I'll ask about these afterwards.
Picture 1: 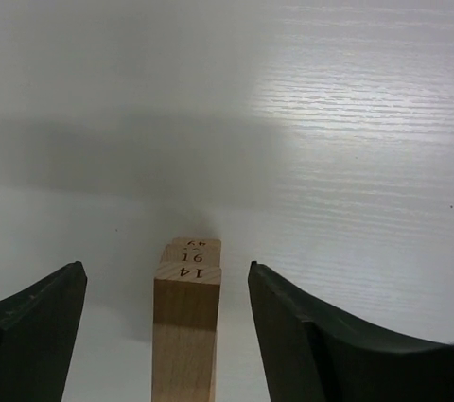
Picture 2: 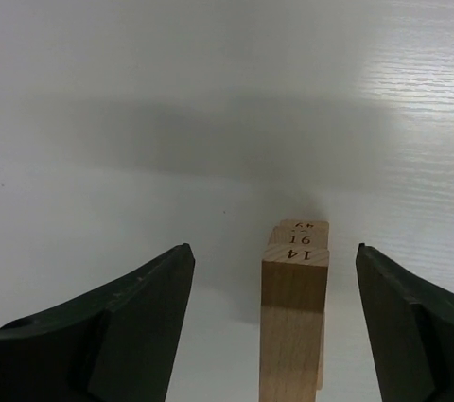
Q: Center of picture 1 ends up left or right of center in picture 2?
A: right
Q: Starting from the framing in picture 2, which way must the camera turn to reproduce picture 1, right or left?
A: right
